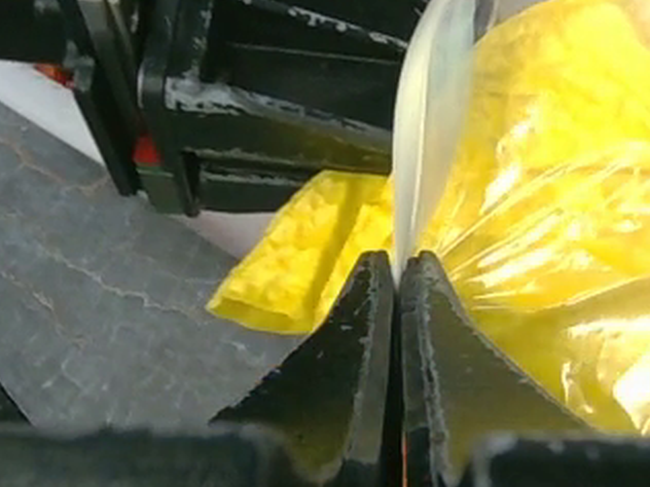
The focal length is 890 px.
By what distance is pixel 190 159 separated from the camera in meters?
0.18

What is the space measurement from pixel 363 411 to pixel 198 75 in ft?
0.28

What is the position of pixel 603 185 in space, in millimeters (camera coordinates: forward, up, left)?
(154, 10, -50)

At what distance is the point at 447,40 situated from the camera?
167mm

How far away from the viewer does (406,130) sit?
158 millimetres

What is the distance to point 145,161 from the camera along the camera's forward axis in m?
0.18

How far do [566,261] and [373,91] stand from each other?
50mm

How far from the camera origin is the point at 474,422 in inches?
3.13

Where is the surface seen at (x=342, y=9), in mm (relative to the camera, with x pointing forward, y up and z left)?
(178, 48, -4)

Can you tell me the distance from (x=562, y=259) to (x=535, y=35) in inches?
1.85

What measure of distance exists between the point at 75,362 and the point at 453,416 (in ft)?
1.37

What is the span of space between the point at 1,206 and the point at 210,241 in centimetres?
15.0

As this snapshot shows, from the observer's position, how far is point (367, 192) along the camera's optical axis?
171 millimetres

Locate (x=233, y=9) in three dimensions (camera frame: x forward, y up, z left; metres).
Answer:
(0.163, 0.043, 0.016)

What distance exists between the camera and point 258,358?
17.61 inches

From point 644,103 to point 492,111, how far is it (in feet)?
0.10

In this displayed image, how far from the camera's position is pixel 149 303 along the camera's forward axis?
48.2 centimetres

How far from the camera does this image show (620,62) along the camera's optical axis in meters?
0.17
